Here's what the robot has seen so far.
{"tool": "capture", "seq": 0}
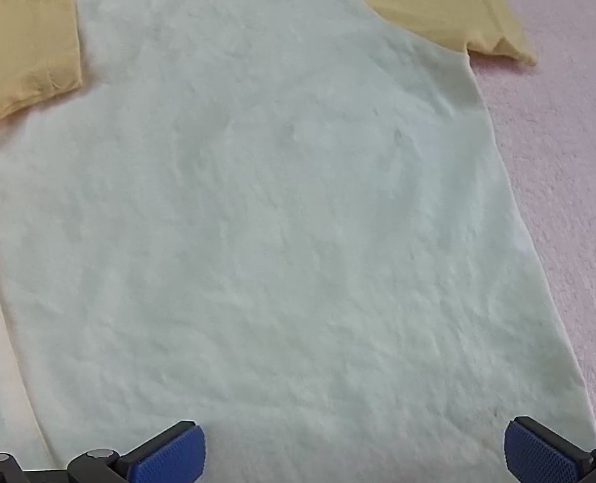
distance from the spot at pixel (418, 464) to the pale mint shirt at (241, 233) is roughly 0.104 m
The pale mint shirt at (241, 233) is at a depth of 0.163 m.
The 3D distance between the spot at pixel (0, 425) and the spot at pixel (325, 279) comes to 0.124 m.
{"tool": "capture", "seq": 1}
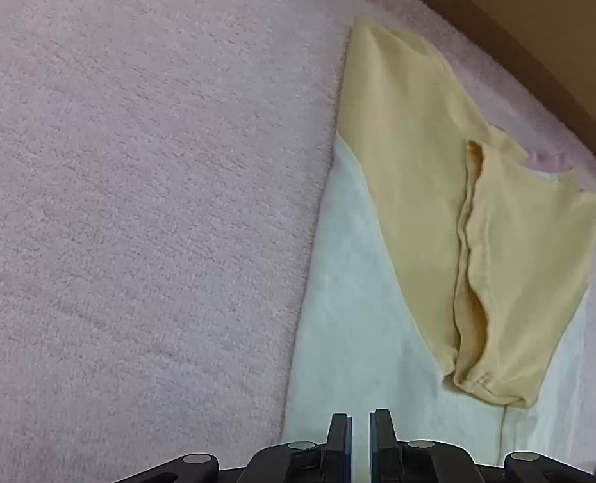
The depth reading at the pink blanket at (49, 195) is 0.160 m.
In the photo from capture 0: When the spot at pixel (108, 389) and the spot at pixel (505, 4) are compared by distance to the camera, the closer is the spot at pixel (108, 389).
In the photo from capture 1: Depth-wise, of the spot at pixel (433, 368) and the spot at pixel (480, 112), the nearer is the spot at pixel (433, 368).
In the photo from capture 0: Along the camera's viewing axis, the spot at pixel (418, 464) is 0.154 m out.
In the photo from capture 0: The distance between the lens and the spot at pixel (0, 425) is 0.127 m.
